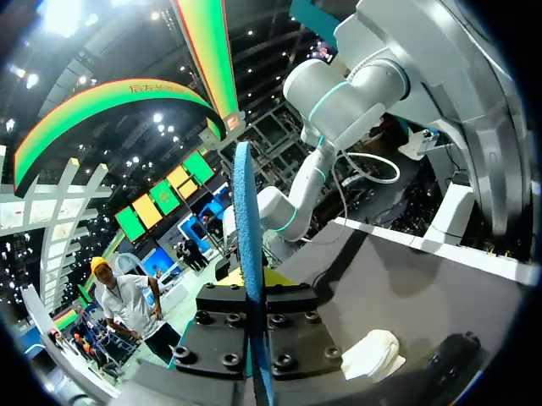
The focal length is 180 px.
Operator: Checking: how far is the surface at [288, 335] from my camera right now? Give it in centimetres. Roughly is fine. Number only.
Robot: 6
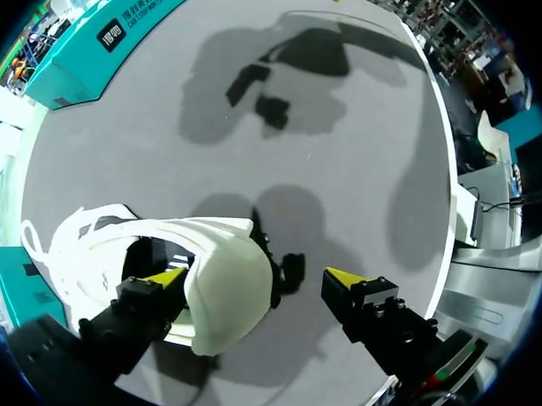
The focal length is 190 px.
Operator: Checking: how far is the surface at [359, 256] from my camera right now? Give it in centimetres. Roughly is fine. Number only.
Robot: 18
